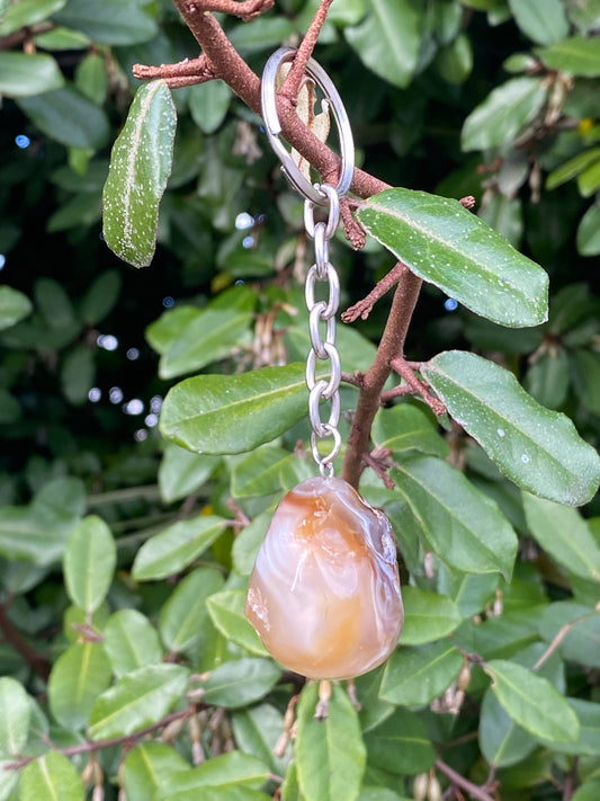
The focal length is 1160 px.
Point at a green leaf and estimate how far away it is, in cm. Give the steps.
Position in the image: (457, 255)
Endpoints: (369, 198), (545, 311)
Apparent size = √((545 - 369)² + (311 - 198)²) = 209 px
Actual size ≈ 3.7 cm
Distance = focal length × actual size / apparent size = 1160 × 3.7 / 209 = 20.5 cm
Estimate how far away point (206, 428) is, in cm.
24.2
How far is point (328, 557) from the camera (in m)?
0.212
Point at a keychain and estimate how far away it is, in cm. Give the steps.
Position in the image: (322, 516)
Endpoints: (309, 61), (331, 674)
Apparent size = √((331 - 309)² + (674 - 61)²) = 613 px
Actual size ≈ 11.3 cm
Distance = focal length × actual size / apparent size = 1160 × 11.3 / 613 = 21.4 cm
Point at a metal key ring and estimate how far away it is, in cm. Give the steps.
Position in the image: (277, 126)
Endpoints: (279, 49), (328, 203)
Apparent size = √((328 - 279)² + (203 - 49)²) = 162 px
Actual size ≈ 3.0 cm
Distance = focal length × actual size / apparent size = 1160 × 3.0 / 162 = 21.5 cm
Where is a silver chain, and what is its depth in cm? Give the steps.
Position in the image: (315, 332)
Endpoints: (322, 184), (324, 474)
Apparent size = √((324 - 322)² + (474 - 184)²) = 290 px
Actual size ≈ 5.4 cm
Distance = focal length × actual size / apparent size = 1160 × 5.4 / 290 = 21.6 cm
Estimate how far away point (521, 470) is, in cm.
22.1
